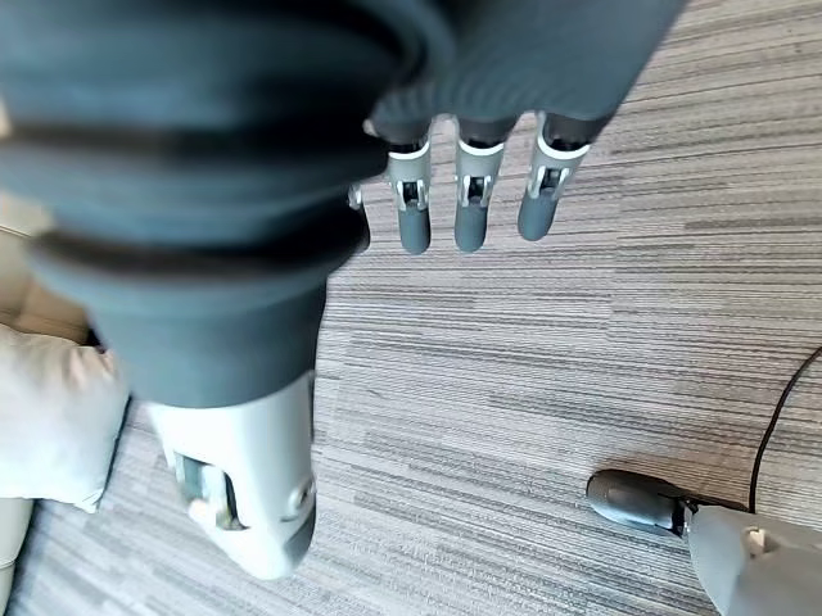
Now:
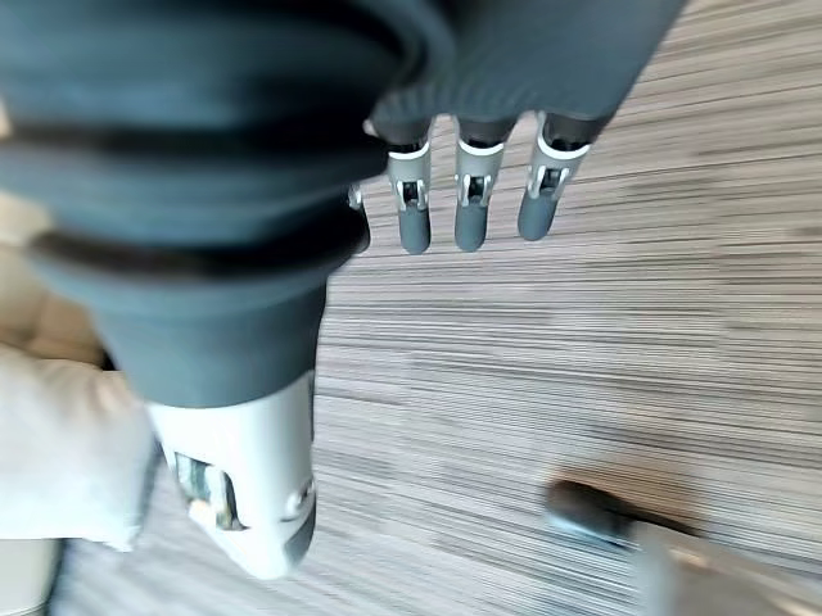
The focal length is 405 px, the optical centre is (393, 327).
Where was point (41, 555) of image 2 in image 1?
[15, 513]
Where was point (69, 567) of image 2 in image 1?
[40, 525]
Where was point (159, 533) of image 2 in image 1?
[122, 495]
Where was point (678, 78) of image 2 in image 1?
hidden
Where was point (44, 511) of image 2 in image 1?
[16, 470]
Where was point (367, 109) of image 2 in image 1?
on the gripper
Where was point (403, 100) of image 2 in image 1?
on the gripper
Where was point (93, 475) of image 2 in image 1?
[62, 440]
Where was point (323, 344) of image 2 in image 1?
hidden
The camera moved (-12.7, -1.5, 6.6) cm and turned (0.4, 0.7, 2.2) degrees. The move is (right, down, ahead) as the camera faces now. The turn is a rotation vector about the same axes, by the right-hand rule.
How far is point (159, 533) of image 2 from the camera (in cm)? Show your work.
Same point in image 1: (122, 495)
Lens distortion: small
Corrected for the turn = (122, 495) rotated by (-0.4, -0.7, -2.2) degrees = (121, 510)
Shift in x = 121 - 159 = -38 px
Pixels from centre = 121 - 393 = -272 px
Depth = (focal length * move right - pixels from centre * move ahead) / shift = (405 * (-12.7) - (-272) * 6.6) / (-38) = (-5143.5 - (-1795.2)) / (-38) = -3348.3 / (-38) = 88.1 cm
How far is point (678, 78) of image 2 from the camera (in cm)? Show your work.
Same point in image 1: hidden, so can't triangulate
Depth ≈ 65.4 cm
